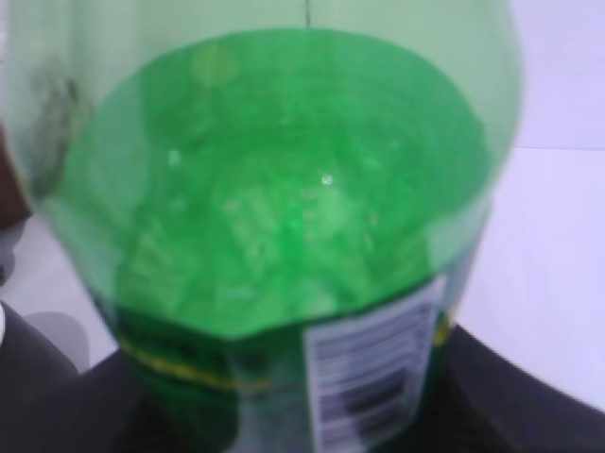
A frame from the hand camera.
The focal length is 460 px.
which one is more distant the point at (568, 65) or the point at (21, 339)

the point at (568, 65)

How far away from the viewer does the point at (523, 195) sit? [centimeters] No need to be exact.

approx. 33 cm

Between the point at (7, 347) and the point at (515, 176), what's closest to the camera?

the point at (7, 347)

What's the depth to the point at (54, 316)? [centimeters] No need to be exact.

approx. 30 cm

